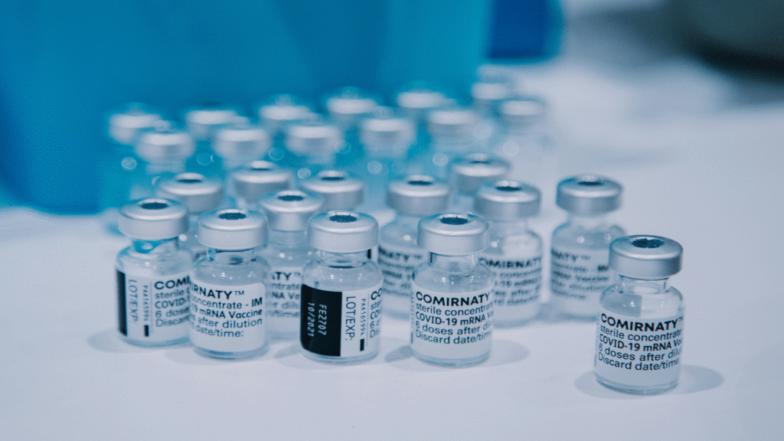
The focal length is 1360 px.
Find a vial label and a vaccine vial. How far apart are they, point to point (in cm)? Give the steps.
Vial label: pixel (638, 349), depth ≈ 25.8 cm
Vaccine vial: pixel (641, 318), depth ≈ 25.7 cm
Difference across the image ≈ 0.6 cm
Depth difference = 25.8 − 25.7 = 0.1 cm
Total distance = √(difference across the image² + depth difference²) = √(0.6² + 0.1²) = 0.6 cm
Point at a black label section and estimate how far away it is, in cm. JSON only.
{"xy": [321, 321], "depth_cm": 27.0}
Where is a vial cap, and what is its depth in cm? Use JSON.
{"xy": [645, 256], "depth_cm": 25.8}
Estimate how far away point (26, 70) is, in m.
0.350
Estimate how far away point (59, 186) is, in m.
0.362
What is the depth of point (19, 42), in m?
0.348
